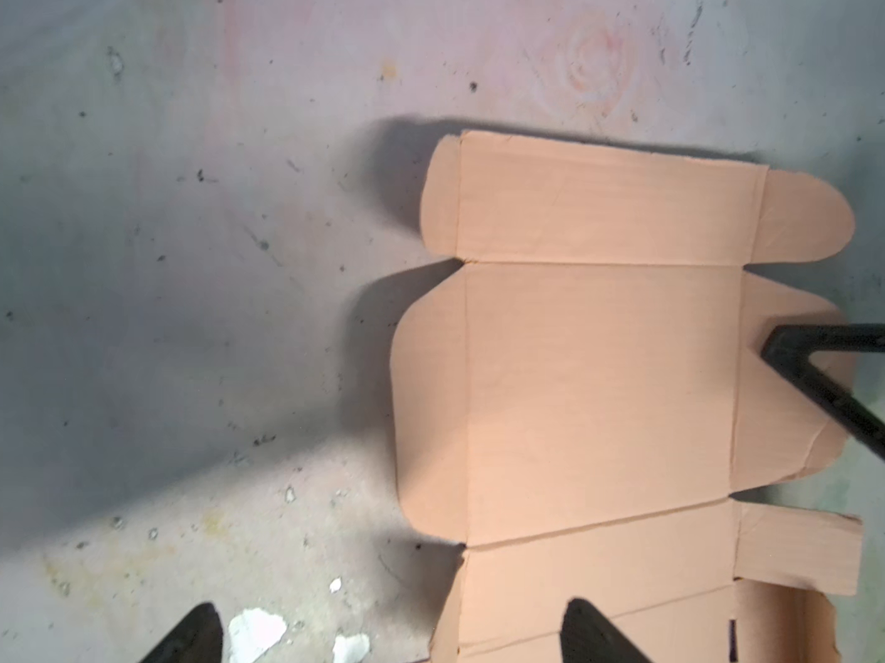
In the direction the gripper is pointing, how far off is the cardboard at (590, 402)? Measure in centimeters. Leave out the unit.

8.7

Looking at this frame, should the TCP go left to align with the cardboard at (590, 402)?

No

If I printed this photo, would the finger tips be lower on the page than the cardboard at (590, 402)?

Yes

